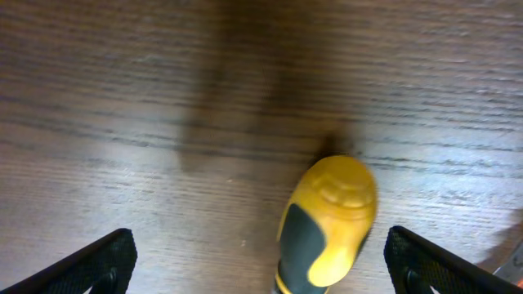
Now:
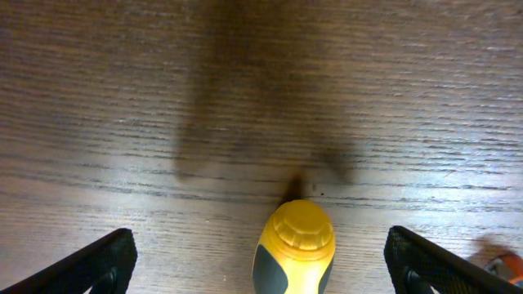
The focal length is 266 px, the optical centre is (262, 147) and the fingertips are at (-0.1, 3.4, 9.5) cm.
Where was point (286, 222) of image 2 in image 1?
[327, 178]
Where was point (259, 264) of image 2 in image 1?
[290, 224]
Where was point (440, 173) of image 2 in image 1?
[495, 132]
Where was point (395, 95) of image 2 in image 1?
[460, 35]
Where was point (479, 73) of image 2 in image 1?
out of view
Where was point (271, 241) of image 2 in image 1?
[308, 198]
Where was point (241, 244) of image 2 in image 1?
[264, 207]
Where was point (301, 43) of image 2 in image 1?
out of view
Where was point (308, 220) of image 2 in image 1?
[353, 175]
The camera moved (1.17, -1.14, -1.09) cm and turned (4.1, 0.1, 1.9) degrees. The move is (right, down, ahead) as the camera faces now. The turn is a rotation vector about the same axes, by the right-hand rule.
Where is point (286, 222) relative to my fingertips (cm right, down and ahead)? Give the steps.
In image 1: (327, 178)
Lens distortion: small
Corrected for the turn = (327, 178) rotated by (-4.1, -0.1, -1.9) degrees = (329, 195)
Parallax in x = 329 - 286 = 43 px
Pixels from centre = 329 - 262 = 67 px
Depth = (focal length * move right - pixels from centre * move ahead) / parallax = (266 * 1.17 - 67 * (-1.09)) / 43 = (311.22 - (-73.03)) / 43 = 384.25 / 43 = 8.9 cm
Right of the camera = (x - centre x) * depth / focal length = (286 - 262) * 8.9 / 266 = 0.8 cm
Down from the camera = (y - centre y) * depth / focal length = (222 - 147) * 8.9 / 266 = 2.5 cm
Offset = (right, down, depth) - fingertips = (0.8, 2.5, 8.9) - (-0.1, 3.4, 9.5) = (0.9, -0.9, -0.6) cm
If I closed now, would that point be between the fingertips? maybe
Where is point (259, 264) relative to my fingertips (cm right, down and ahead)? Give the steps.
In image 1: (290, 224)
Lens distortion: small
Corrected for the turn = (290, 224) rotated by (-4.1, -0.1, -1.9) degrees = (293, 244)
Parallax in x = 293 - 259 = 34 px
Pixels from centre = 293 - 262 = 31 px
Depth = (focal length * move right - pixels from centre * move ahead) / parallax = (266 * 1.17 - 31 * (-1.09)) / 34 = (311.22 - (-33.79)) / 34 = 345.01 / 34 = 10.1 cm
Right of the camera = (x - centre x) * depth / focal length = (259 - 262) * 10.1 / 266 = -0.1 cm
Down from the camera = (y - centre y) * depth / focal length = (264 - 147) * 10.1 / 266 = 4.4 cm
Offset = (right, down, depth) - fingertips = (-0.1, 4.4, 10.1) - (-0.1, 3.4, 9.5) = (0.0, 1.0, 0.6) cm
If I closed now, would that point be between the fingertips? maybe
